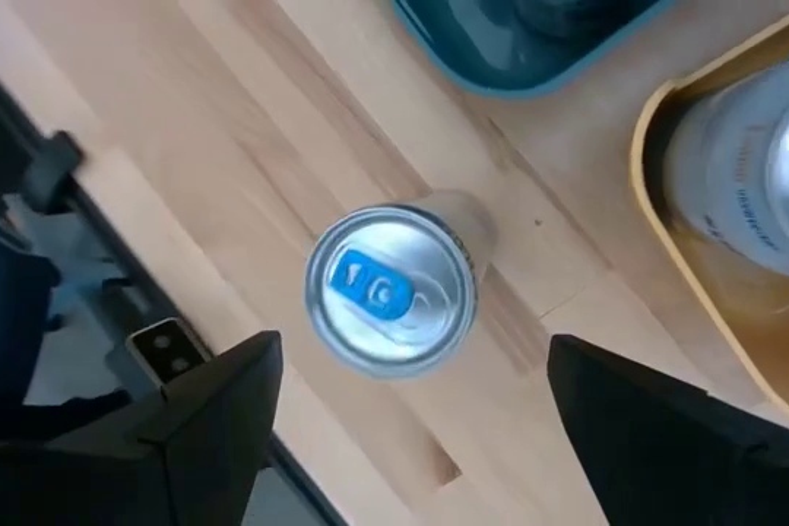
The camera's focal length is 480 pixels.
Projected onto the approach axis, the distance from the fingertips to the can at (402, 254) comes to 1.3 in.
